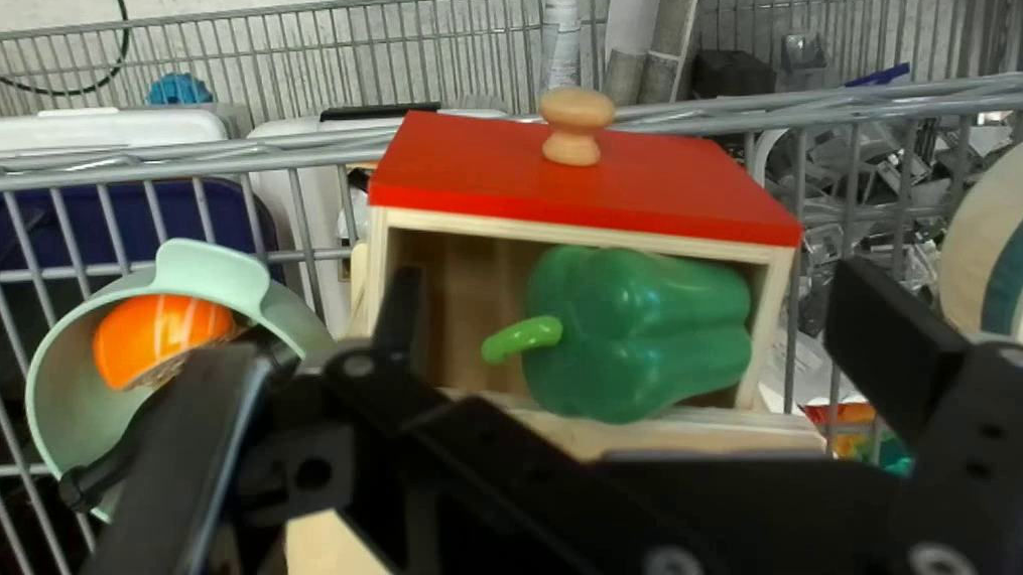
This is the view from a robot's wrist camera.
For a two-finger grasp, how wide is the glossy green bell-pepper toy in millimeters?

41 mm

how big is the glossy green bell-pepper toy lengthwise
[millimeters]

60 mm

Estimate the distance from the camera to the glossy green bell-pepper toy. [millimeters]

172 mm

